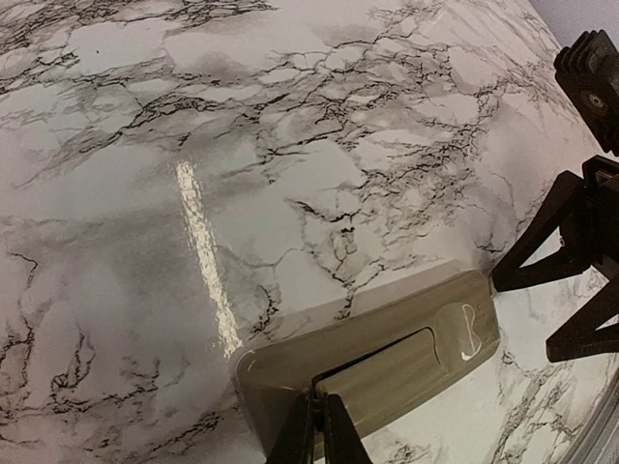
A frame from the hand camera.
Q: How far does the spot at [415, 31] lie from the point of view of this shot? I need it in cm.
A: 21.6 centimeters
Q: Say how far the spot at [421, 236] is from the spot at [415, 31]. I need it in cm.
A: 17.3 centimeters
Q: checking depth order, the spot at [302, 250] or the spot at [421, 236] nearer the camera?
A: the spot at [302, 250]
